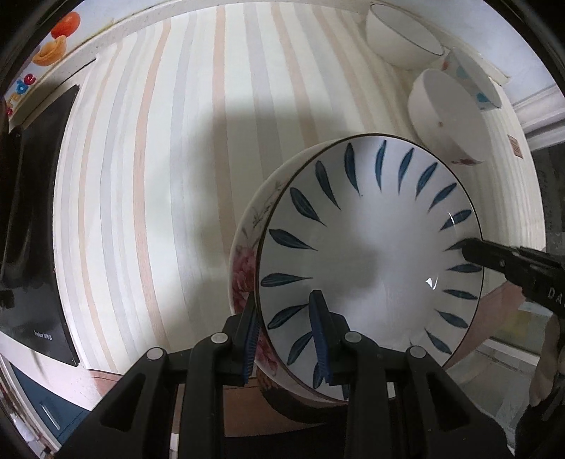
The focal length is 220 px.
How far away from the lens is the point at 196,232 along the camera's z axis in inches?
6.46

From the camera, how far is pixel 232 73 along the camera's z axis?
0.171 metres

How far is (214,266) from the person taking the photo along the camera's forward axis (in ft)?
0.541

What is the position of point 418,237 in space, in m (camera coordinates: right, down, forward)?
(0.103, -0.001, 0.143)

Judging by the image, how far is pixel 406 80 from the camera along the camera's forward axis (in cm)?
18.8

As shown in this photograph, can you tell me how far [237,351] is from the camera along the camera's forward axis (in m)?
0.069

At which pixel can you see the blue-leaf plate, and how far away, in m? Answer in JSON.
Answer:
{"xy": [371, 254], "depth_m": 0.143}

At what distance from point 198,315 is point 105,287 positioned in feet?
0.343

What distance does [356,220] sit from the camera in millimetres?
139

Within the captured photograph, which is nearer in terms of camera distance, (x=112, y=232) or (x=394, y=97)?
(x=112, y=232)

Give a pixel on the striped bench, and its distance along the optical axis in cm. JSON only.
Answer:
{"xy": [148, 184], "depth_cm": 16.1}

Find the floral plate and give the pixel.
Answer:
[244,272]

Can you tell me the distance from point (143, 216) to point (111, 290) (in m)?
0.082

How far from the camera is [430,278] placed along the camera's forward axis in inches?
5.49

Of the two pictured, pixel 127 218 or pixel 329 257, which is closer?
pixel 329 257

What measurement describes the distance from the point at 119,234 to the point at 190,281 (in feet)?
0.280

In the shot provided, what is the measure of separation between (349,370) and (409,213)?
0.410 ft

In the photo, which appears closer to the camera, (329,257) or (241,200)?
(329,257)

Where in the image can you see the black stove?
(35, 219)

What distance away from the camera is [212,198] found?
167 mm

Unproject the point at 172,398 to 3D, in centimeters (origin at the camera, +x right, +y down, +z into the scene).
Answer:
(-4.0, 5.7, 5.4)
